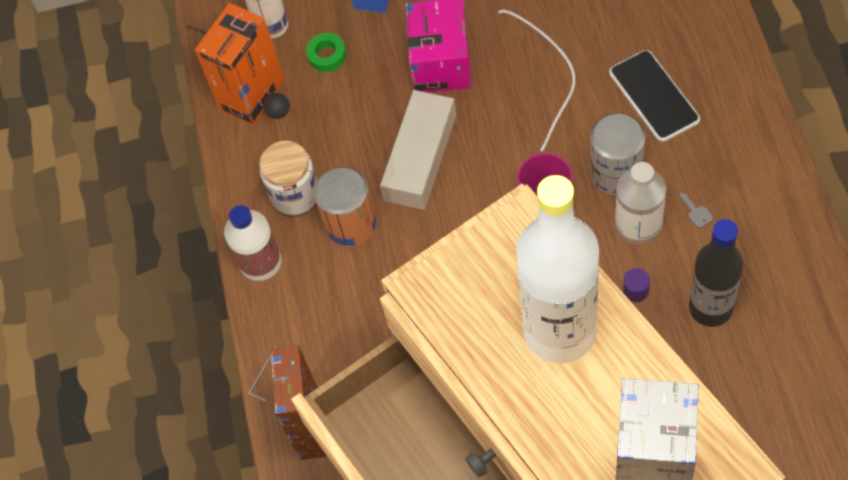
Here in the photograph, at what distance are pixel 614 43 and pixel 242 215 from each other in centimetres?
63.5

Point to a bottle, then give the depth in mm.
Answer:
(252,243), 2011 mm

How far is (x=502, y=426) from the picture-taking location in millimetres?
1498

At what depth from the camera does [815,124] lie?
3148 millimetres

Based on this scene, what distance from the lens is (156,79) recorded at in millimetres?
3361

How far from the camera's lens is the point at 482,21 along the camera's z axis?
7.430 feet

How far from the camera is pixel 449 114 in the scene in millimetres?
2147

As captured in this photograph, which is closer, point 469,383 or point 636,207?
point 469,383

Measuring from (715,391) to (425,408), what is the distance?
467mm

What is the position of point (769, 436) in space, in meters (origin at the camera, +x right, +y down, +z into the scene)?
(0.449, 0.255, 1.931)

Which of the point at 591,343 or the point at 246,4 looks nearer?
the point at 591,343

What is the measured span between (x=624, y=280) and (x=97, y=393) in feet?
4.618

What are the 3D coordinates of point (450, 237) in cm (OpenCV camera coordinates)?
(2.9, -0.3, 159.9)

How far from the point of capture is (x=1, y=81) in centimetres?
340.0

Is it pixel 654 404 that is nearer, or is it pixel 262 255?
pixel 654 404

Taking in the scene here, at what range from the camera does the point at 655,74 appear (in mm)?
2183

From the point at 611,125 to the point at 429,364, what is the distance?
23.93 inches

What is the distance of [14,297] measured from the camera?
3146mm
